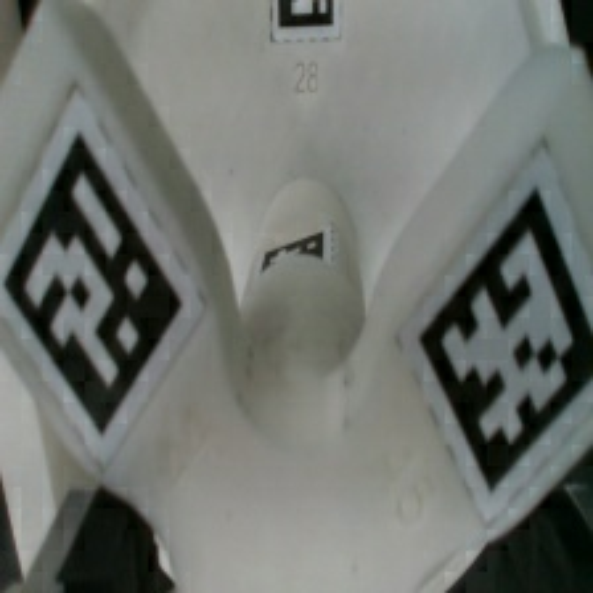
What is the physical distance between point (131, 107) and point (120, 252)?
13 millimetres

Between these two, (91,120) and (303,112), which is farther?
(303,112)

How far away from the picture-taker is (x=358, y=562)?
0.234 ft

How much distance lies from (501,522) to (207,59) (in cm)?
13.2

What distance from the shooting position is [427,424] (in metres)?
0.066

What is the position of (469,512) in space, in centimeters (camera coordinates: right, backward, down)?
(2.8, -6.9, 2.0)

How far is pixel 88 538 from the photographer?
6.7 centimetres

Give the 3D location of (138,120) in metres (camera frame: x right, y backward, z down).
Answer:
(-0.025, -0.064, -0.015)

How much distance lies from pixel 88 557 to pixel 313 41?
0.405 ft

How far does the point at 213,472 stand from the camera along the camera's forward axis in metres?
0.070

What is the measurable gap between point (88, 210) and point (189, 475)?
28 millimetres

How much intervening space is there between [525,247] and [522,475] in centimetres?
2.2

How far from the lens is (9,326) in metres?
0.067

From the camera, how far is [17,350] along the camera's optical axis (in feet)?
0.224

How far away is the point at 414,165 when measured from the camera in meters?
0.163

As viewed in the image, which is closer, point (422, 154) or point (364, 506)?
point (364, 506)

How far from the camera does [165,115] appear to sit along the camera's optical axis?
0.162m

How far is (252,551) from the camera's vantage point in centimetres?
7.2

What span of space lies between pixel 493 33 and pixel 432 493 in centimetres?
11.9

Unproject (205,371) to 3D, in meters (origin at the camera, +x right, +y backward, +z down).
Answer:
(-0.015, -0.064, 0.007)
